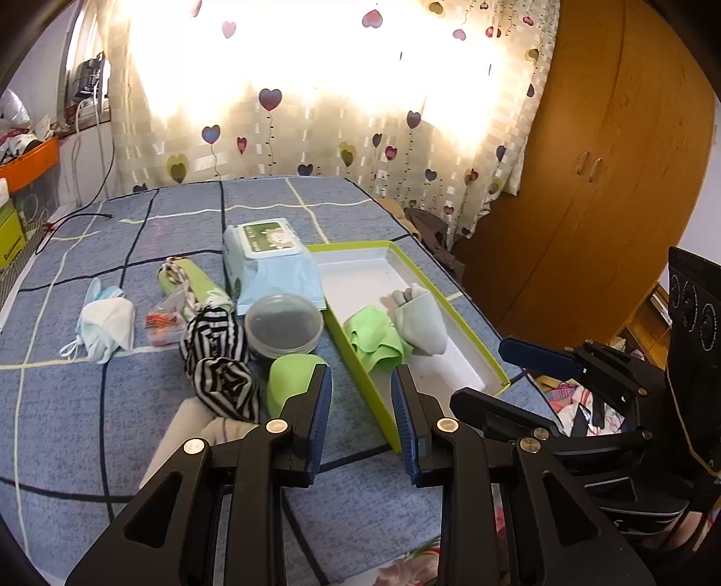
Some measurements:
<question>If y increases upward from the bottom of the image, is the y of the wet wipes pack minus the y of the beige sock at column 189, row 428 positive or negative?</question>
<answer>Positive</answer>
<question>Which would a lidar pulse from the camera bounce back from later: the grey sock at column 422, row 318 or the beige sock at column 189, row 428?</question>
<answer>The grey sock</answer>
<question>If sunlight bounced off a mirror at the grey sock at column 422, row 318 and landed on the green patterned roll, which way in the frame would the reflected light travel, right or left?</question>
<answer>Left</answer>
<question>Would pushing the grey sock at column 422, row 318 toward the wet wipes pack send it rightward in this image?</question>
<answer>No</answer>
